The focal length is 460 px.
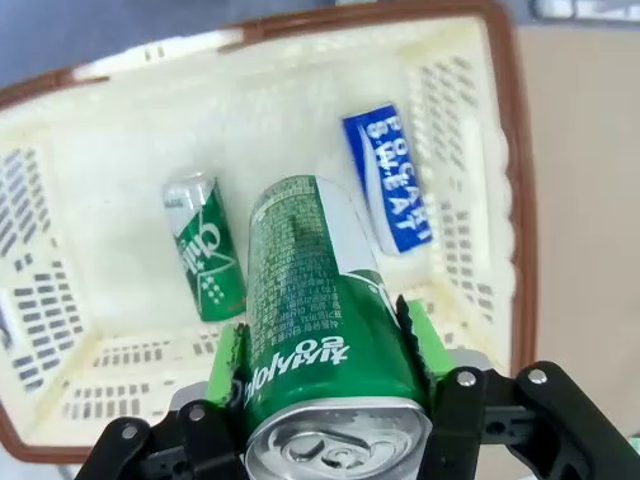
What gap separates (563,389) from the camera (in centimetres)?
9.8

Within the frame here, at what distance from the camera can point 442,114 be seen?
1.117 feet

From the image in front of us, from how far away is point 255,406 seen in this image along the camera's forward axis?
11.1 cm

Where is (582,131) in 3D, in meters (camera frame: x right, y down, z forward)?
(0.291, -0.116, 0.443)

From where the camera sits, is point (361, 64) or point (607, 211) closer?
point (361, 64)

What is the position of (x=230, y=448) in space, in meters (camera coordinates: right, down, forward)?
(-0.019, 0.045, 0.091)

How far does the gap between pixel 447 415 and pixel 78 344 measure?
420 mm

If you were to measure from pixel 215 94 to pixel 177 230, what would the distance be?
0.431 ft

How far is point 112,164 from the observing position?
16.34 inches

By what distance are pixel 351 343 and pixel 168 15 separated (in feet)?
3.90

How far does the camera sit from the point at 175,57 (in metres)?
0.22

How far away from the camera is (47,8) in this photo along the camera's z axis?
1016mm

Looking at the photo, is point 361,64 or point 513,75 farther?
point 361,64

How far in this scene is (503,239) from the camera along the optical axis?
0.27 metres

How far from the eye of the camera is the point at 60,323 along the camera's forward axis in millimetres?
385

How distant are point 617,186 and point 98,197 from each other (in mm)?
576

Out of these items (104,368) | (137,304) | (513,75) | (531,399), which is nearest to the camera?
(531,399)

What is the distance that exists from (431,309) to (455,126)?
17.8cm

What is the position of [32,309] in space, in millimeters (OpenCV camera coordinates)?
(-247, 62, 342)

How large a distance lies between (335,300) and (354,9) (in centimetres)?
15.2

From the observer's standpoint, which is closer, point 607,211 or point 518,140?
point 518,140

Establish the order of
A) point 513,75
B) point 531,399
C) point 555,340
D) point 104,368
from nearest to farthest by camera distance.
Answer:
point 531,399 → point 513,75 → point 104,368 → point 555,340

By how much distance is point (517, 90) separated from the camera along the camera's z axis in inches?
8.98
